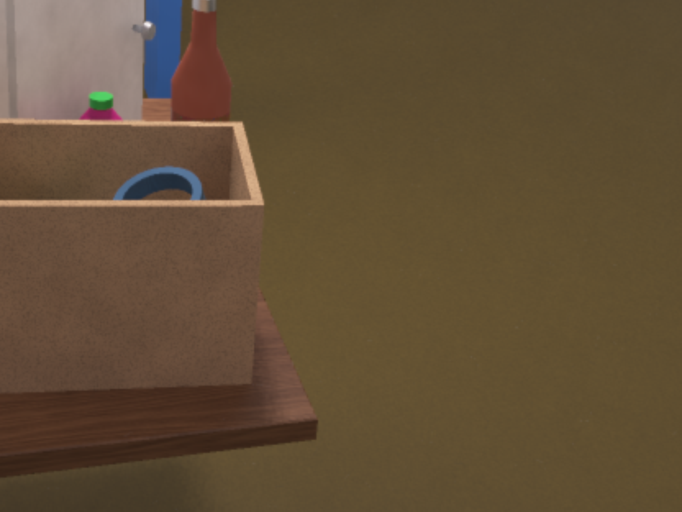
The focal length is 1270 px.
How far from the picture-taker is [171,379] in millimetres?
1368

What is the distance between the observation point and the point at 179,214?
49.95 inches

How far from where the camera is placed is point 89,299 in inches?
51.19

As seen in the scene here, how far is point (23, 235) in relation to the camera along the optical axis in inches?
49.24

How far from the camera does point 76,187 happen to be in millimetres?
1442

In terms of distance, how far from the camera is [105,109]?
5.447 ft

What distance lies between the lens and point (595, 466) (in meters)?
2.356
